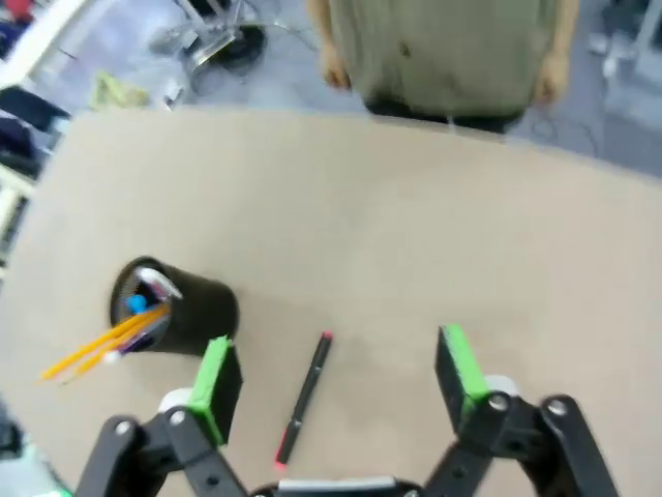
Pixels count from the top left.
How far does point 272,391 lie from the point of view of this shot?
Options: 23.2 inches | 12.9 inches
12.9 inches
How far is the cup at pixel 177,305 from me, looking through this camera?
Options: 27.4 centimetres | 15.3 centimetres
27.4 centimetres
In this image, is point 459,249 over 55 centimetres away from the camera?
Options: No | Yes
No
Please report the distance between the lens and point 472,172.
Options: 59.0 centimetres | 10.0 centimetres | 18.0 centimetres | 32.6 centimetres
32.6 centimetres
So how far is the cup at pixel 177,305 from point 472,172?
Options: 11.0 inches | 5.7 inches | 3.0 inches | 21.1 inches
11.0 inches
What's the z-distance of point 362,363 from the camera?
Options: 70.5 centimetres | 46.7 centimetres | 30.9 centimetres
30.9 centimetres
